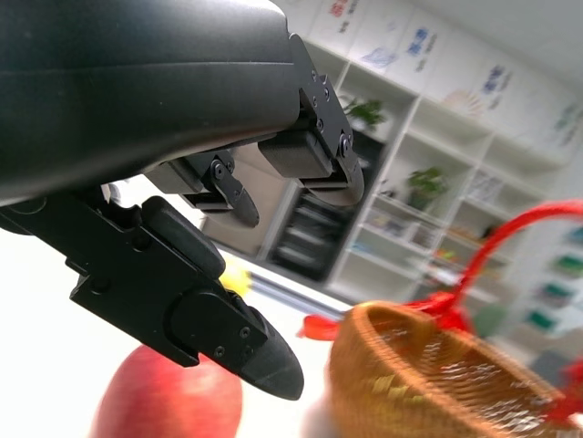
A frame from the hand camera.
How far is the surface at (x=306, y=30) from me, looking through this camera?
Answer:
about 350.6 centimetres
Which one is closer up, the surface at (x=151, y=131) or the surface at (x=76, y=346)?
Answer:
the surface at (x=151, y=131)
What's the camera's distance to the surface at (x=245, y=128)?
Answer:
about 8.2 centimetres
Estimate how far from the lens the surface at (x=566, y=18) is.
Answer:
about 298.0 centimetres
